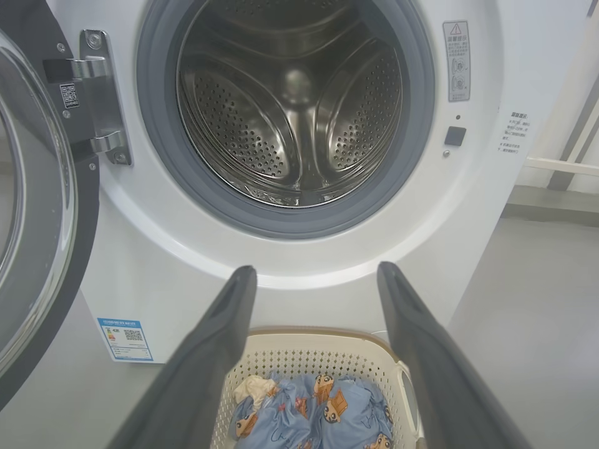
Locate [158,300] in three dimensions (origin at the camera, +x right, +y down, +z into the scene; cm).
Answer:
(-21.6, 11.8, 48.0)

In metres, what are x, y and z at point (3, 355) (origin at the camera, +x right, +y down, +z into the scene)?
(-0.189, 0.083, 0.197)

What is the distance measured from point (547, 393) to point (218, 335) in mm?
792

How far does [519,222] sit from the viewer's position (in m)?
1.247

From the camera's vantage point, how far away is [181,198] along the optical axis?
1.370ft

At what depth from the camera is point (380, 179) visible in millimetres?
400

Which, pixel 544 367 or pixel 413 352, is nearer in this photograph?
pixel 413 352

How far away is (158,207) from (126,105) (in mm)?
129

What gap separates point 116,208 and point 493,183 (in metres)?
0.484

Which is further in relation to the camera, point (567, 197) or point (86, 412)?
point (567, 197)

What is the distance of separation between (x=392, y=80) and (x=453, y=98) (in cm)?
7.6

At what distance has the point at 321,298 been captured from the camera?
47.6 cm

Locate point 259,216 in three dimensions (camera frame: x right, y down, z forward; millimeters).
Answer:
(-54, -10, 432)

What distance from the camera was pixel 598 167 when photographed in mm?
1281

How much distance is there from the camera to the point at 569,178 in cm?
143.2

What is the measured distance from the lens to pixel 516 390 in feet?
1.868

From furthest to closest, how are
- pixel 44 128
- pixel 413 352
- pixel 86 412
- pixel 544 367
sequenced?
1. pixel 544 367
2. pixel 86 412
3. pixel 44 128
4. pixel 413 352

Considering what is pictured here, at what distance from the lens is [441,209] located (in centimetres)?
40.7

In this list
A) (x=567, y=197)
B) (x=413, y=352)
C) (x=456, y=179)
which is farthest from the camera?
(x=567, y=197)

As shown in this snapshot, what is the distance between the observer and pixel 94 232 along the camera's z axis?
362mm

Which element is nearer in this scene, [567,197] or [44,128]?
[44,128]

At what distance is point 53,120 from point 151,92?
0.497ft

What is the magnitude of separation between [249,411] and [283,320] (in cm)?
14.4
